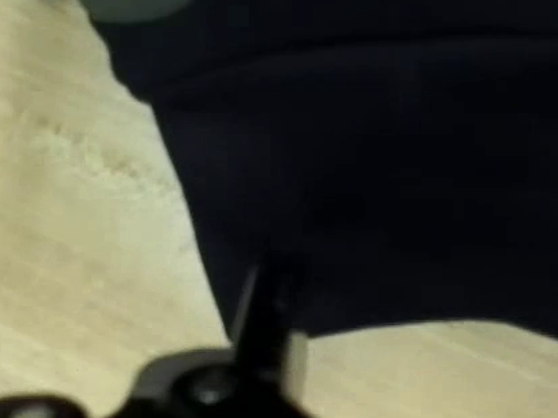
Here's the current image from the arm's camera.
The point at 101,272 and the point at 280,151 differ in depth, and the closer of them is the point at 280,151.
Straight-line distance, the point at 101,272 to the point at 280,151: 0.078 m.
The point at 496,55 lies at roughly 0.143 m from the camera.
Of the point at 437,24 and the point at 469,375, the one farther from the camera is the point at 469,375.
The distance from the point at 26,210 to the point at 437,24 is 0.117 m.
